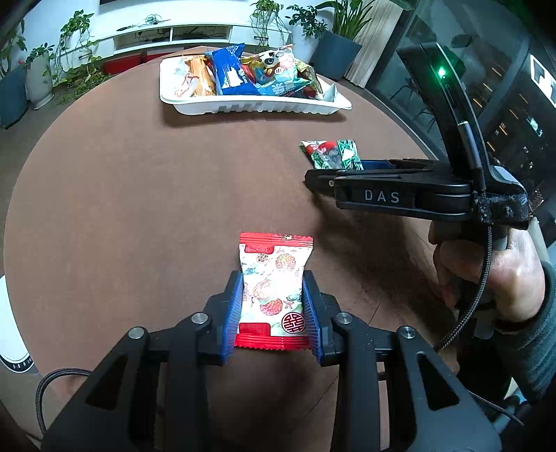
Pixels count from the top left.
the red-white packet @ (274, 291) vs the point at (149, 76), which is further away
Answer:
point at (149, 76)
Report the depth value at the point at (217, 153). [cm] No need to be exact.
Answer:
21
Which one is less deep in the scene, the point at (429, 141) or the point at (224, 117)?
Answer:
point at (224, 117)
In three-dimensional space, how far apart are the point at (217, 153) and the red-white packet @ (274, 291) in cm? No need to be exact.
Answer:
16
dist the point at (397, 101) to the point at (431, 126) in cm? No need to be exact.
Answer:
55
